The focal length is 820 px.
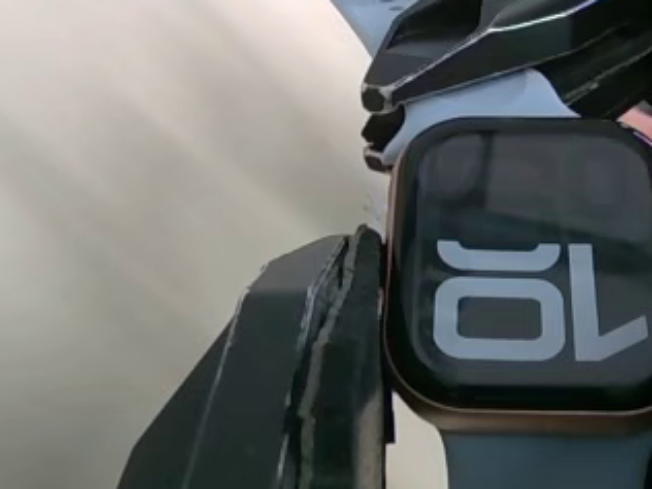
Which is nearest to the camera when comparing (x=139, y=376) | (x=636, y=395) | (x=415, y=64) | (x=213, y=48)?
(x=636, y=395)

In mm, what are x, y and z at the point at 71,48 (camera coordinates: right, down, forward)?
(-57, -44, 191)

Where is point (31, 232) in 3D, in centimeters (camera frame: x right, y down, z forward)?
(-5.3, -0.3, 15.7)

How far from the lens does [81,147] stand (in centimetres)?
17.6

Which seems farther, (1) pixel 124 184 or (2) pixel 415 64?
(1) pixel 124 184

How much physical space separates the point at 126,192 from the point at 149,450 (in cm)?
11.7

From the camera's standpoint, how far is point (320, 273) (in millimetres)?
86

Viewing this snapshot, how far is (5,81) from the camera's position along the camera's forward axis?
17.2 cm

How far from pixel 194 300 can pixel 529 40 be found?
9.5cm

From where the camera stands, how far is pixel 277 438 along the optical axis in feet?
0.21

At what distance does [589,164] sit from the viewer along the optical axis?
0.10m

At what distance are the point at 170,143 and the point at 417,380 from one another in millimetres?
128

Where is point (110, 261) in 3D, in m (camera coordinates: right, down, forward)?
(-0.041, 0.003, 0.165)

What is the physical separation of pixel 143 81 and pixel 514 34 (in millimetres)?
119

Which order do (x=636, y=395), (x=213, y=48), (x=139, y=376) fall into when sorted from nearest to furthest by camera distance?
(x=636, y=395) → (x=139, y=376) → (x=213, y=48)

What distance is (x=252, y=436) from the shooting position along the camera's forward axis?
6.4 centimetres

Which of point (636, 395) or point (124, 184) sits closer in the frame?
point (636, 395)

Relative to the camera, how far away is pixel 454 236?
93mm

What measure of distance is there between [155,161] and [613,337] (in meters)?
0.13

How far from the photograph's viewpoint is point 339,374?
0.07 metres

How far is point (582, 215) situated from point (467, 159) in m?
0.02

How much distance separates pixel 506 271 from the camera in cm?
9.0

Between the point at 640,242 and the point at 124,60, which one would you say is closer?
the point at 640,242
